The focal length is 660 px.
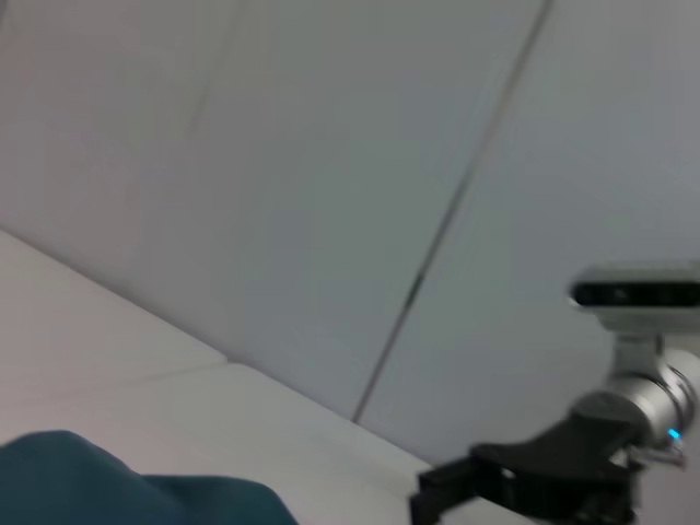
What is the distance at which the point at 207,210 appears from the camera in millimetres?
922

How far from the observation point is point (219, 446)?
2.003 ft

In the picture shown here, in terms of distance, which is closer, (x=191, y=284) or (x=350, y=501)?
(x=350, y=501)

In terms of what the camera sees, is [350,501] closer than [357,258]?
Yes

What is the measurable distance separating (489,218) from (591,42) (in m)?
0.226

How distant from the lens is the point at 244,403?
742 mm

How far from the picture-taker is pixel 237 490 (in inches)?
18.81

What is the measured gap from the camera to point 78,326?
763 millimetres

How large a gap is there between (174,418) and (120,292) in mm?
383

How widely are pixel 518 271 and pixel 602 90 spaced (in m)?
0.223

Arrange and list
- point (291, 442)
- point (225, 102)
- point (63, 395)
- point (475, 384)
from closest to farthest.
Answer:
point (63, 395) < point (291, 442) < point (475, 384) < point (225, 102)

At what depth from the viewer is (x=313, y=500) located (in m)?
0.582

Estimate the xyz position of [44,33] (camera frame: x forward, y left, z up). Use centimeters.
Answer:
(101.3, 44.8, 35.3)

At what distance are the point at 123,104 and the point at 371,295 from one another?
0.463 meters

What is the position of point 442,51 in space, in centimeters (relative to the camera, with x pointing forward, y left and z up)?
(81.8, -12.2, 26.3)

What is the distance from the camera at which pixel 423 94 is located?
2.706 ft

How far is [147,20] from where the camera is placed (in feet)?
3.148

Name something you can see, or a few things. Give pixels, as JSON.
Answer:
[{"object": "shirt", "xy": [120, 493]}]
